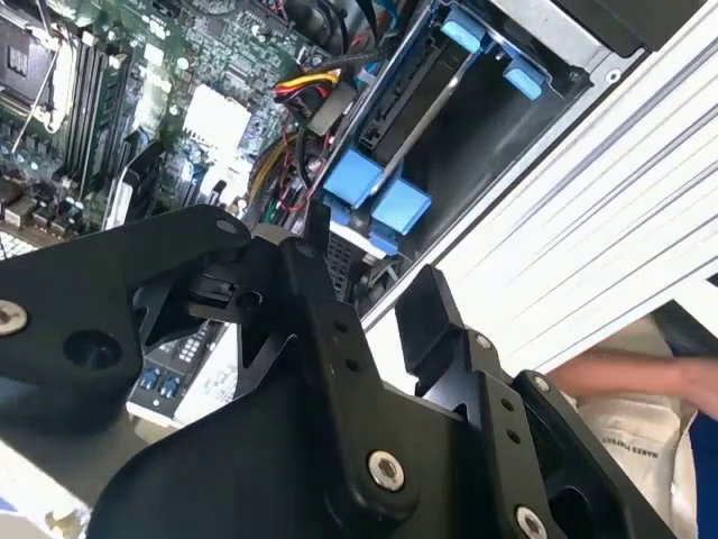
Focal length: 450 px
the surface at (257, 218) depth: 334 mm
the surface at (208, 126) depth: 358 mm
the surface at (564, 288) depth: 443 mm
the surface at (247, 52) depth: 321 mm
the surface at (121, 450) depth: 63 mm
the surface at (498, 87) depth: 264 mm
